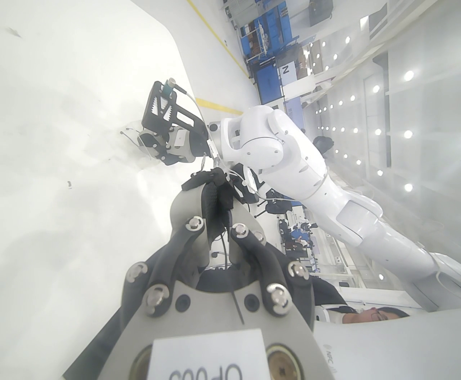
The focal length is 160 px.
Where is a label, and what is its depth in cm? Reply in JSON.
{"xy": [209, 354], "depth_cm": 4.9}
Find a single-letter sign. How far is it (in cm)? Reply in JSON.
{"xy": [285, 69], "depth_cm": 497.1}
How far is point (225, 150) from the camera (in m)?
0.291
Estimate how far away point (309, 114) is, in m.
6.192
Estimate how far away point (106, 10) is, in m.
0.342
